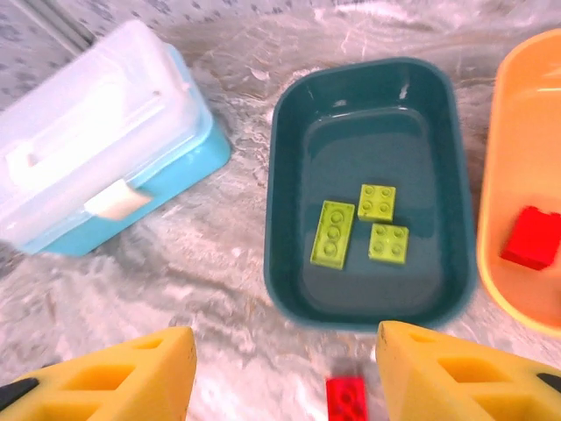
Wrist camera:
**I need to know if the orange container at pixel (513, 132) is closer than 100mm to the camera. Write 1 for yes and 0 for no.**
0

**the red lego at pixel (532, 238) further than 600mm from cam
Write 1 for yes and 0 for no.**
0

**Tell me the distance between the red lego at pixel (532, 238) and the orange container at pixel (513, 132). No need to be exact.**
110mm

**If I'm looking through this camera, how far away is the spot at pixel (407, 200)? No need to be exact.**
335mm

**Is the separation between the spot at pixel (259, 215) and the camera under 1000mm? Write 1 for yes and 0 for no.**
1

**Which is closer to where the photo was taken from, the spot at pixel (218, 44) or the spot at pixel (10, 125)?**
the spot at pixel (10, 125)

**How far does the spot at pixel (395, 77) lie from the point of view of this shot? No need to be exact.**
329mm

